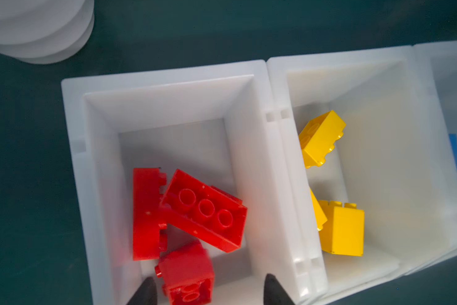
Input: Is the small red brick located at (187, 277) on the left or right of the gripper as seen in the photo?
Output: Left.
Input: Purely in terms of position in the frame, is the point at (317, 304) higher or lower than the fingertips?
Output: Lower.
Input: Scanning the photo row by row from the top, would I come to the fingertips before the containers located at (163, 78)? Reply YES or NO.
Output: NO.
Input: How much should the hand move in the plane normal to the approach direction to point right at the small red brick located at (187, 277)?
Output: 14 millimetres to the left, 44 millimetres down.
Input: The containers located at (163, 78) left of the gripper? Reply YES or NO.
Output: YES.
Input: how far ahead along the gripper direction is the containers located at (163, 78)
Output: 70 millimetres.
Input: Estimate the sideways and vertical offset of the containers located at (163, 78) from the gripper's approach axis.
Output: 25 millimetres to the left, 75 millimetres up.
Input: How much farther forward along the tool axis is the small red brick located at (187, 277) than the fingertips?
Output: 36 millimetres.
